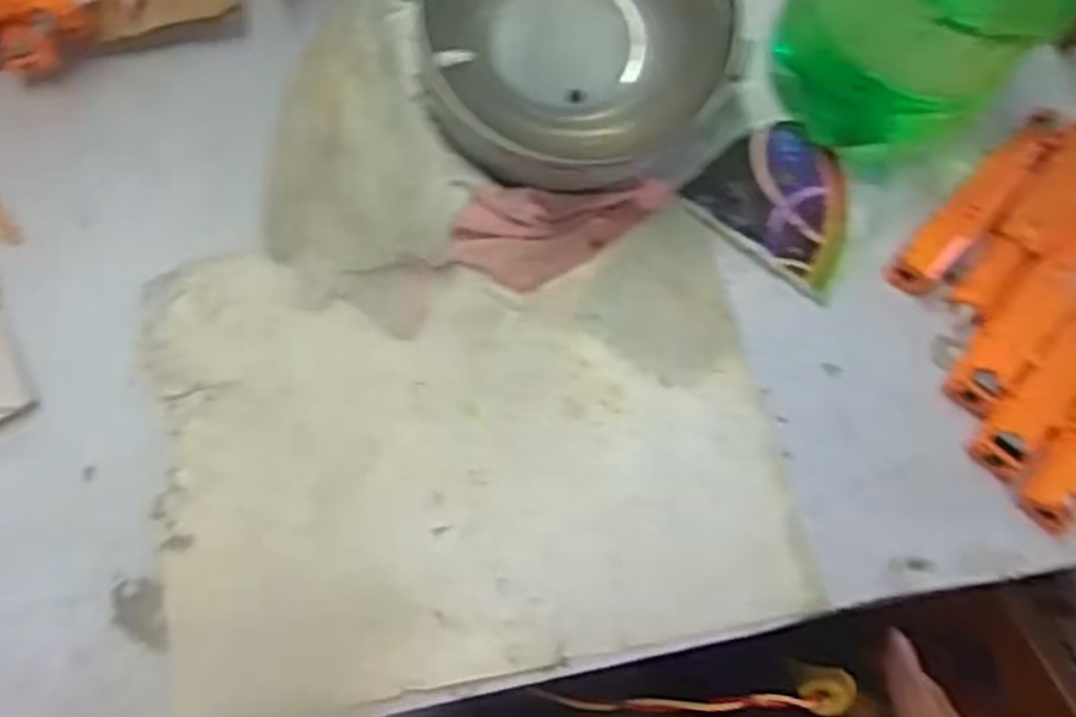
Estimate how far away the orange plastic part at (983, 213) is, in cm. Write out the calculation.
Endpoints: (1057, 118), (898, 289)
Actual size ≈ 11.2 cm
Apparent size = √((1057 − 898)² + (289 − 118)²) = 233 px
Focal length ≈ 950 px
Depth = focal length × actual size ÷ apparent size = 950 × 11.2 ÷ 233 = 45.7 cm
